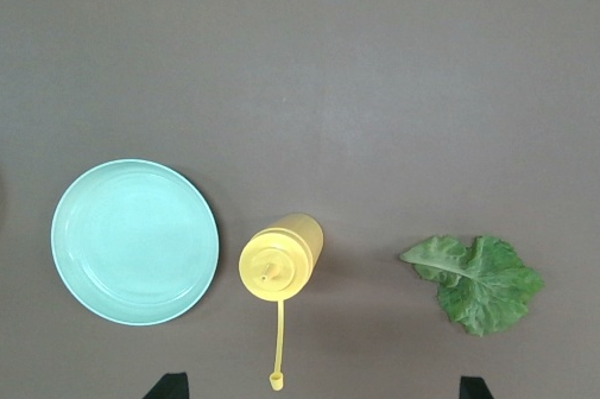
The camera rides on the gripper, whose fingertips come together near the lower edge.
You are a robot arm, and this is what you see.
Measure how far the yellow squeeze bottle near (278, 259) is from the gripper's fingertips.
Options: 6 cm | 49 cm | 12 cm | 24 cm
24 cm

What distance is the green lettuce leaf near (487, 286) from the robot's fingertips?
Options: 42 cm | 19 cm | 28 cm | 63 cm
42 cm

